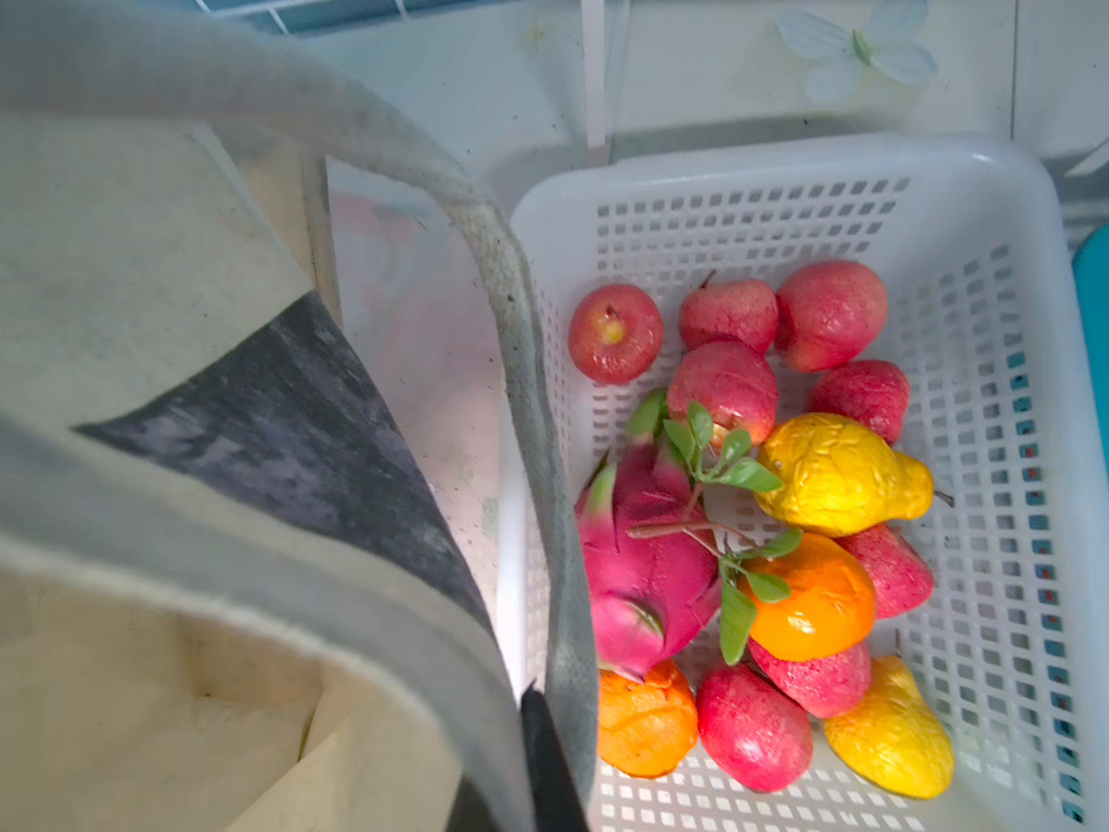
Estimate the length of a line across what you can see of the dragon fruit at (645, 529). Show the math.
Physical size ≈ 13.4 cm
Edges: (630, 421), (664, 658)
Size in the image = √((664 - 630)² + (658 - 421)²) = 239 px
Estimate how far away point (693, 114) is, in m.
0.374
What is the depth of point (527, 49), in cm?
41.1
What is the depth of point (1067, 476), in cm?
21.0
